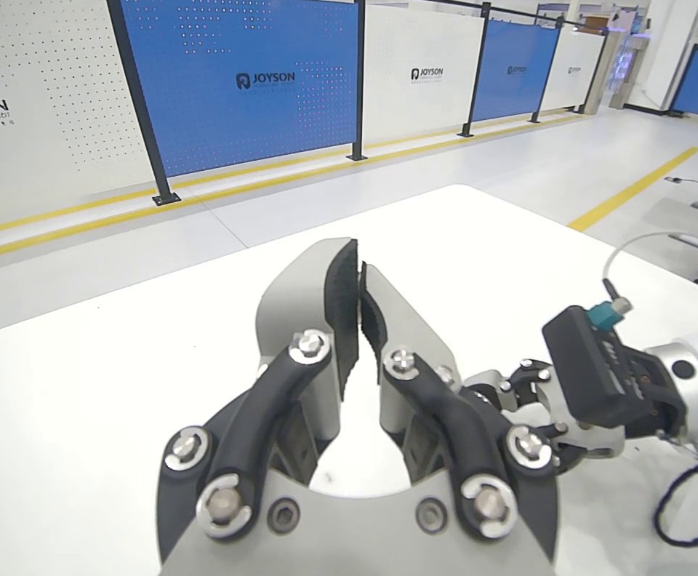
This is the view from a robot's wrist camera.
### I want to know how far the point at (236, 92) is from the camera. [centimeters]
203.4 centimeters

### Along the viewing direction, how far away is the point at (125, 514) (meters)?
0.279 meters

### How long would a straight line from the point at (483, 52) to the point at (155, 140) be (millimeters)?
2959 millimeters

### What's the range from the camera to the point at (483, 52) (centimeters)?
304.3 centimeters

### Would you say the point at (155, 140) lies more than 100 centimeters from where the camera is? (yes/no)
yes

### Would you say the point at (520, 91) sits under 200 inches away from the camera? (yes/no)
yes

